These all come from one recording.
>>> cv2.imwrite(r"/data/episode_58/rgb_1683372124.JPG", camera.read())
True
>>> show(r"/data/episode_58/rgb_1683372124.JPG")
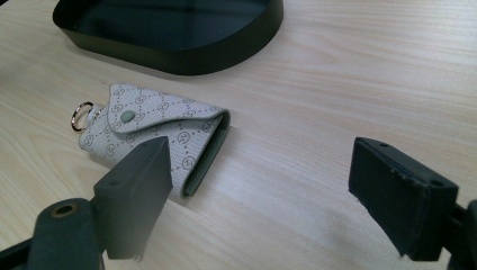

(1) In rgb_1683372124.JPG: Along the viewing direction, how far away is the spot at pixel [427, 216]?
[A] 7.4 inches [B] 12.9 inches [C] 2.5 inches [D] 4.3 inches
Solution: C
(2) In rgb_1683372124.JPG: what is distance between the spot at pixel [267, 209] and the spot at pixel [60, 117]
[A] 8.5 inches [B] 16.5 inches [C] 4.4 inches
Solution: A
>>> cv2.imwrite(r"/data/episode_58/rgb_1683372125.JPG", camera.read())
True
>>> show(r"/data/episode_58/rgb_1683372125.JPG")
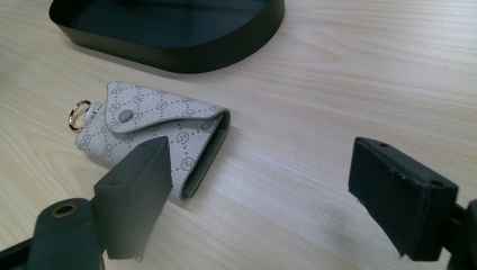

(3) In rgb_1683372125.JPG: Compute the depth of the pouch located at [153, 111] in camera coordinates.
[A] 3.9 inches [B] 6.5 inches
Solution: B
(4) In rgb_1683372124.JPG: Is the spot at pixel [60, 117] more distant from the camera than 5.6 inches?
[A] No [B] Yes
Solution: B
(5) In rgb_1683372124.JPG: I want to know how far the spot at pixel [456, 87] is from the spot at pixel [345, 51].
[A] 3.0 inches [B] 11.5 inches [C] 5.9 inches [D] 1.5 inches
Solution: A
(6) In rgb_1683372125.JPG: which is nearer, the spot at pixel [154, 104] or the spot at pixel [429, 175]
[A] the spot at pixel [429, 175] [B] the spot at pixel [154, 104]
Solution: A
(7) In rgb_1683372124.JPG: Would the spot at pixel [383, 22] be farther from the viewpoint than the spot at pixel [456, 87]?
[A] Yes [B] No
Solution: A
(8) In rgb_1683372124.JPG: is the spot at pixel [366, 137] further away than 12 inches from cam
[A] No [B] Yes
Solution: A
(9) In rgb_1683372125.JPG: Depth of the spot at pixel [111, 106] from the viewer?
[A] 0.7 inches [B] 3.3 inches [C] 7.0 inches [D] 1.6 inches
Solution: C
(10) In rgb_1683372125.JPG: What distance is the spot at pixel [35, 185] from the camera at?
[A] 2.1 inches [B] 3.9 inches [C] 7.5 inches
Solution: C
